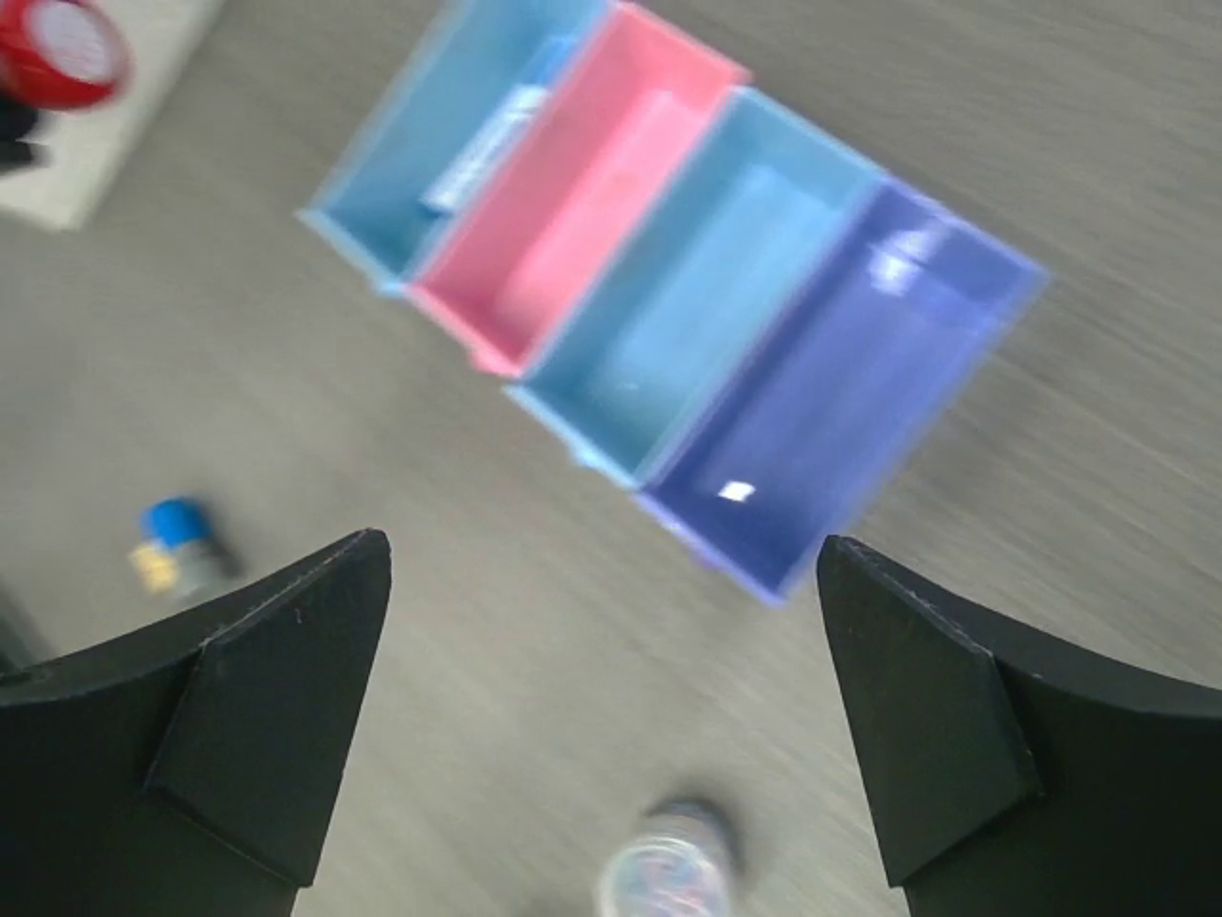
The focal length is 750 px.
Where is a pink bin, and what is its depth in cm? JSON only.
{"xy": [646, 90], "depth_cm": 39.5}
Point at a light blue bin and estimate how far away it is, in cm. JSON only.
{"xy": [774, 190], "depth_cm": 38.3}
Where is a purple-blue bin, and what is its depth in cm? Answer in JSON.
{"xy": [892, 323], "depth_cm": 36.2}
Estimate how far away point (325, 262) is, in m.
0.466
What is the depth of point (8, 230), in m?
0.551
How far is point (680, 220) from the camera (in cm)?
35.7
